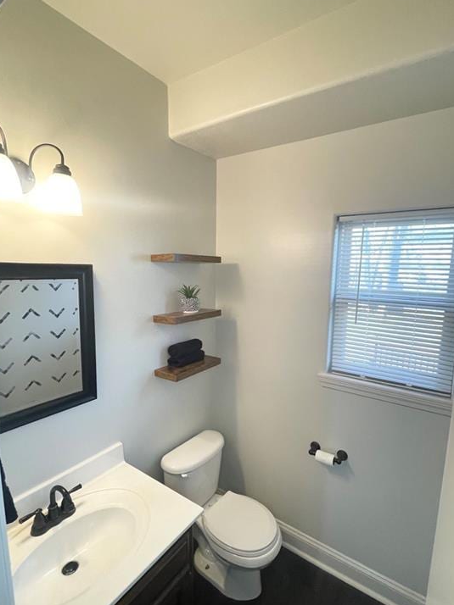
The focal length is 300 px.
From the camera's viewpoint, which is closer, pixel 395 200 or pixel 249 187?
pixel 395 200

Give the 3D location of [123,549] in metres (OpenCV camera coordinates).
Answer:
(-0.40, 0.96, 1.14)

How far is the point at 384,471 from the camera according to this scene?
1.51 meters

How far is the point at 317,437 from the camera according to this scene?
5.55 feet

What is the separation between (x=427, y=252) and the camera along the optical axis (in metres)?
1.37

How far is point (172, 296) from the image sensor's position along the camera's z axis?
67.4 inches

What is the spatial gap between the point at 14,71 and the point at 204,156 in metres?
0.99

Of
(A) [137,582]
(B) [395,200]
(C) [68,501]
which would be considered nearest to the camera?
(A) [137,582]

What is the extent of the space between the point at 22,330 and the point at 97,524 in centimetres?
85

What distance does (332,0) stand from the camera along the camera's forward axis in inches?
42.2

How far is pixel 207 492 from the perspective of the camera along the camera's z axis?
5.81 ft

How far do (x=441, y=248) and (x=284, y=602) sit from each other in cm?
199

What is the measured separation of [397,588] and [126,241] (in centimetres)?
226

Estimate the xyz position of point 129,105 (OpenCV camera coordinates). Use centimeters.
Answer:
(-45, -90, 142)

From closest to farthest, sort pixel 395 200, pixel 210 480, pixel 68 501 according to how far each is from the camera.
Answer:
pixel 68 501
pixel 395 200
pixel 210 480

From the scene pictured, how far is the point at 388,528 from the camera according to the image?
5.01ft

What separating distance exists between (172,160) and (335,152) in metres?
0.85

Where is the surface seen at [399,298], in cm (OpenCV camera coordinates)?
(84, -2, 145)

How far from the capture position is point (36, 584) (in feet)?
3.43

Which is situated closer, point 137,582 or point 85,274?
point 137,582

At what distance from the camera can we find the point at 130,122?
56.2 inches

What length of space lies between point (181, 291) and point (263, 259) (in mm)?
524

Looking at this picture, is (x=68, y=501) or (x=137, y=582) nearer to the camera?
(x=137, y=582)
